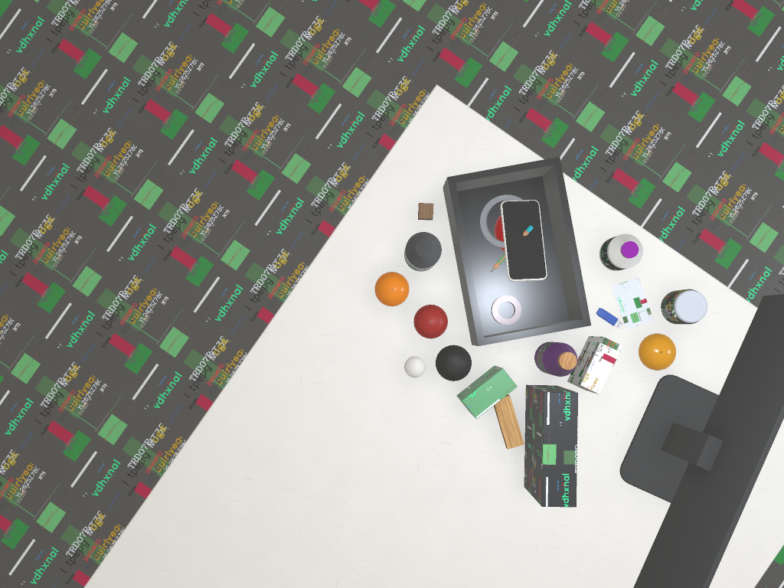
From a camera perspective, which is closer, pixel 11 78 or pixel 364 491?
pixel 364 491

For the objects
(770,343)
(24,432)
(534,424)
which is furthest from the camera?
(24,432)

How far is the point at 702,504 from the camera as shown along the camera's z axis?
2109 mm

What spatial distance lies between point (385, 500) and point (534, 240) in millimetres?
560

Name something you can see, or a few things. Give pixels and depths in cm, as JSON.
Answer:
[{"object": "block", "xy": [426, 211], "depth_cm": 240.7}, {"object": "plug", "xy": [609, 318], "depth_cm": 242.4}]

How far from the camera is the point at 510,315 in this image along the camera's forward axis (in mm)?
2427

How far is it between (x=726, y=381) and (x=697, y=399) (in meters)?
0.139

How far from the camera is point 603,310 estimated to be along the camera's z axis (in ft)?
7.955

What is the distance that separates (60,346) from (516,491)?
128.3 cm

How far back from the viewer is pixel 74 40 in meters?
3.162

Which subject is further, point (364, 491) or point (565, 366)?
point (364, 491)

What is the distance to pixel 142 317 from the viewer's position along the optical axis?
3146 mm

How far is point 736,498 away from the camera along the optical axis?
6.431 feet

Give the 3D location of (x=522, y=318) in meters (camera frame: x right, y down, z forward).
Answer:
(0.244, 0.047, 2.427)

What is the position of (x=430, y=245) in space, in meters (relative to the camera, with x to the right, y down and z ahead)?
(0.066, -0.083, 2.228)

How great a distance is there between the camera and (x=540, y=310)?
242.8 cm

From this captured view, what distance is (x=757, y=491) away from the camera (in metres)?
2.425

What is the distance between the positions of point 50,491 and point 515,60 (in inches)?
60.51
